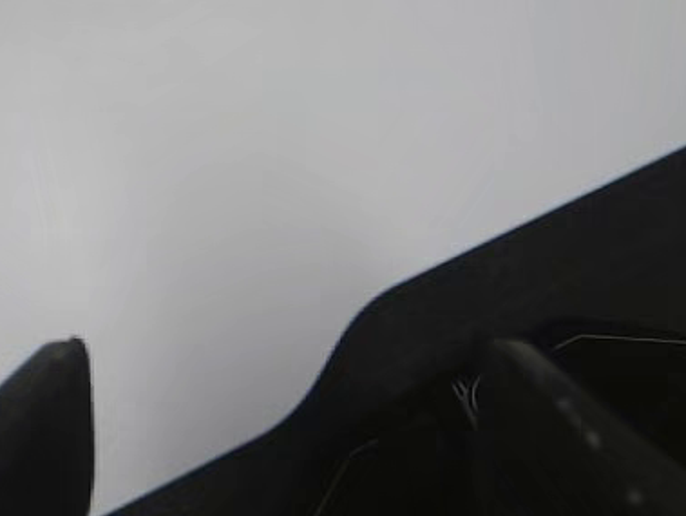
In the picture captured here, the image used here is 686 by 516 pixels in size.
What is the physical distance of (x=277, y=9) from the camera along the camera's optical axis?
0.325 metres

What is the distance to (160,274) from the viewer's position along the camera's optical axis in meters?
0.304

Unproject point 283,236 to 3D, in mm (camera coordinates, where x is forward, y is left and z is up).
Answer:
(312, 21, 8)

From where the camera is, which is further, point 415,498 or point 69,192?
point 415,498

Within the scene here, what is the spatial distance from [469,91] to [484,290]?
0.755 meters

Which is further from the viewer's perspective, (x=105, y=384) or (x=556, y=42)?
(x=556, y=42)

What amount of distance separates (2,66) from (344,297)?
0.148 meters

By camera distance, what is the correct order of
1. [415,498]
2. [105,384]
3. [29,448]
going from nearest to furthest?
[29,448], [105,384], [415,498]

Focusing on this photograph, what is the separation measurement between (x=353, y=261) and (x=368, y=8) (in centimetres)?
9.7

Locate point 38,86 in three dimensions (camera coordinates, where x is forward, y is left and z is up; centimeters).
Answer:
(30.8, 10.9, 6.1)

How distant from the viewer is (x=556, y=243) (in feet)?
3.586

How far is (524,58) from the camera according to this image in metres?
0.336

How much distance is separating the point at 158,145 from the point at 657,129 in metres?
0.183

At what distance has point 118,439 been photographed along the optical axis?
0.294m

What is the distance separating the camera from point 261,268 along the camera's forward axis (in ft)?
1.015

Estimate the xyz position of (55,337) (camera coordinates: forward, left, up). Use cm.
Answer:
(29.6, 9.6, -2.7)

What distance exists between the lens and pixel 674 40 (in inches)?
13.59

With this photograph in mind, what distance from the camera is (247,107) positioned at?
1.043 ft

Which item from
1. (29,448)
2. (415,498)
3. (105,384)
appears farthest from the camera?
(415,498)

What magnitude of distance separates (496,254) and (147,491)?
0.828m

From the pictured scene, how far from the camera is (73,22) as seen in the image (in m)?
0.314

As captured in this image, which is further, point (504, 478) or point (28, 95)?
point (28, 95)
